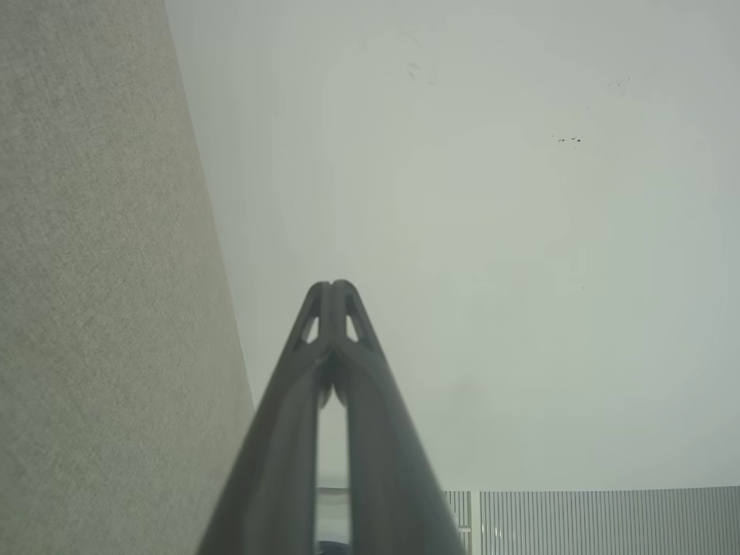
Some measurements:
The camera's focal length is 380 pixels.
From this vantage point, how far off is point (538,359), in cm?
82.7 cm
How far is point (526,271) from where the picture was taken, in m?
0.732 m
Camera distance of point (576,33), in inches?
19.6 in
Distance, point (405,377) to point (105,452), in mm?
764 mm
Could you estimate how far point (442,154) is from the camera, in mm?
594 mm
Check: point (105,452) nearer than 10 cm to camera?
No
